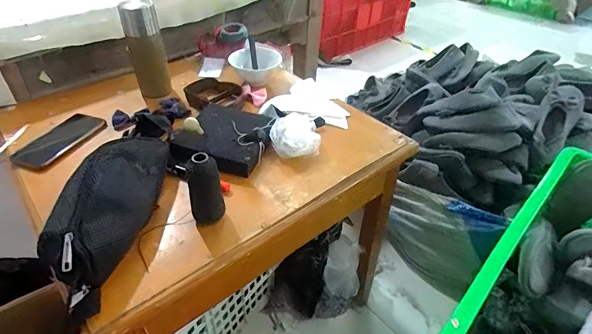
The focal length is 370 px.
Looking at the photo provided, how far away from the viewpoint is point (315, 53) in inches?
58.82

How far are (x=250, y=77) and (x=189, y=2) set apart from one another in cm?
26.1

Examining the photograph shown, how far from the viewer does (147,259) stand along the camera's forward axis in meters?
0.499

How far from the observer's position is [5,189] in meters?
1.366

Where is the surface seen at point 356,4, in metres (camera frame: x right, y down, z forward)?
(0.361, -0.969, 2.227)

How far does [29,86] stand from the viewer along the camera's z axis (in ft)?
2.746

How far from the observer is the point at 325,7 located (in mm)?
2088

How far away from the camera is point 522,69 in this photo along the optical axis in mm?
1285

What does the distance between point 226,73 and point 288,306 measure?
0.661m

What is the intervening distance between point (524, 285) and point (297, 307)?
589mm

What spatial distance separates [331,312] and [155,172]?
0.697 metres

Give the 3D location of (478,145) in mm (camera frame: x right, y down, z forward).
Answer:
(507, -59, 1038)

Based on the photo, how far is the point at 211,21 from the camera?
1.069 meters

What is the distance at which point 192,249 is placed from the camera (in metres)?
0.521

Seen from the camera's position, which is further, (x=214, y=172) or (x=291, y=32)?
(x=291, y=32)

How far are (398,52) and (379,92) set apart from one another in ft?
3.855

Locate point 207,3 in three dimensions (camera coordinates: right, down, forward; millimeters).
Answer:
(-235, -438, 998)

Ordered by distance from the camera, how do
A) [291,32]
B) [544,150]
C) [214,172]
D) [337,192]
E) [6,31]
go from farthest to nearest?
[291,32]
[544,150]
[6,31]
[337,192]
[214,172]

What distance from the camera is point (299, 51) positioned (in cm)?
144.9

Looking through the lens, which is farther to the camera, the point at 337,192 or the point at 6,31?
the point at 6,31

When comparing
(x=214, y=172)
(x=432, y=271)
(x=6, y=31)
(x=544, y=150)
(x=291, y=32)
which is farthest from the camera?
(x=291, y=32)

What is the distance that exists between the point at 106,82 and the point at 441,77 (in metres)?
1.143

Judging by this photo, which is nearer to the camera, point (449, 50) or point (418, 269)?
point (418, 269)
